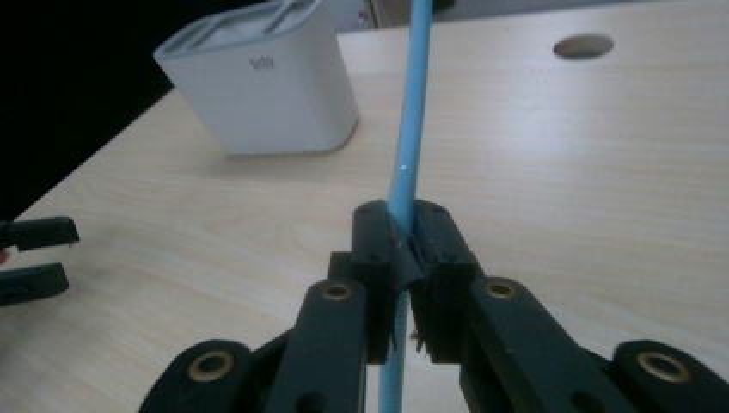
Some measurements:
1. From where this photo was taken, how far away is point (606, 277) (cm)? Just the number.
20.0
2. Does the camera see point (557, 141) from a shorter distance than point (404, 271)?
No.
3. Which of point (698, 264) and point (576, 129) is the camera farther from?
point (576, 129)
4. Estimate the camera's range to point (415, 228). [cm] Just the number.
9.9
